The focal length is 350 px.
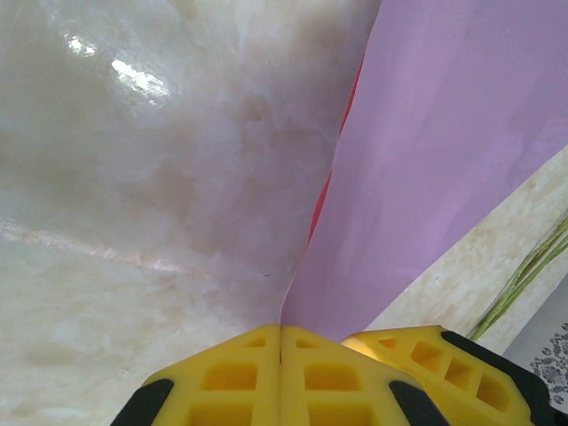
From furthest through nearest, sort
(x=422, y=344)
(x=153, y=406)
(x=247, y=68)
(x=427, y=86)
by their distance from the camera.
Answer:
(x=427, y=86) → (x=247, y=68) → (x=422, y=344) → (x=153, y=406)

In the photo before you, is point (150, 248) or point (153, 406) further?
point (150, 248)

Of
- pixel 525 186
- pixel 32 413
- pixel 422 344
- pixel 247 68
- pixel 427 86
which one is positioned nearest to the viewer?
pixel 422 344

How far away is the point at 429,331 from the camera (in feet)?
0.46

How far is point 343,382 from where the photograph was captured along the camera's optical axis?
7.3 centimetres

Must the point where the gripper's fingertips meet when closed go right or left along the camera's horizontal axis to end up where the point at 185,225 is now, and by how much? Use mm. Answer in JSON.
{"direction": "left", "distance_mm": 50}

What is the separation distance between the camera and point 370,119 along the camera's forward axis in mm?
224

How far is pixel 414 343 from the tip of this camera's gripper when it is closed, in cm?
6.8

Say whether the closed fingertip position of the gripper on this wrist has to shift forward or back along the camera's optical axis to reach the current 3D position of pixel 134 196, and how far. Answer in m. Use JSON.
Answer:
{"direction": "forward", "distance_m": 0.073}

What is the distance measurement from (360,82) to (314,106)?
35 mm

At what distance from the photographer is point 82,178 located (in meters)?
0.15

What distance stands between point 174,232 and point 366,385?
5.66 inches

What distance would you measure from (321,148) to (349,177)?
41mm

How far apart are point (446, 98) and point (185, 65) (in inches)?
7.54

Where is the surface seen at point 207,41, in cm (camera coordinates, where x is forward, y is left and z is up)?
(15.1, 3.1, 7.6)

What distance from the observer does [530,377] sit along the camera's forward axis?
0.12 meters

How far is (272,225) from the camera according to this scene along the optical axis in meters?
0.22

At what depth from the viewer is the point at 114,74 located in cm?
13.9

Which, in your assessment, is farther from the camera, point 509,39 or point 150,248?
point 509,39

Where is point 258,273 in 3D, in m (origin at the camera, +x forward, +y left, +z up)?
(0.233, 0.013, -0.038)

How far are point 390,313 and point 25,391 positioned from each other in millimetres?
303

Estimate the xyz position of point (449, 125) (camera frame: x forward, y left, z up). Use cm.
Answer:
(26.7, -13.2, 7.0)

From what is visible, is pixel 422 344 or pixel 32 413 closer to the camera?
pixel 422 344

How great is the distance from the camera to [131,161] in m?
0.16

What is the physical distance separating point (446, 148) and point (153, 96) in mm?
231

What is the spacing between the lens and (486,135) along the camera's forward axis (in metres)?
0.30

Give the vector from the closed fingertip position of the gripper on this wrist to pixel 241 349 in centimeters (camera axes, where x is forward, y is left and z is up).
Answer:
(-1.7, 0.9, 0.5)
